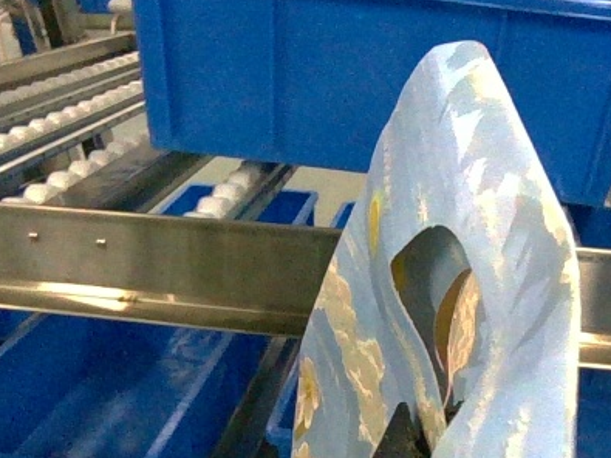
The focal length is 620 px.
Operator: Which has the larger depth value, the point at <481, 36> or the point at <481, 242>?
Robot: The point at <481, 36>
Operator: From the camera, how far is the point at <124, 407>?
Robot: Approx. 111.0 cm
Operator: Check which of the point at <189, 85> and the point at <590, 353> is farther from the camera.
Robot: The point at <189, 85>
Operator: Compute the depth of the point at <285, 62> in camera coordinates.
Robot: Approx. 55.8 cm
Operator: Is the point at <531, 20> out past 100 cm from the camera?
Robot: No
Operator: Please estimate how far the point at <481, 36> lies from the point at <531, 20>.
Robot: Approx. 4.0 cm
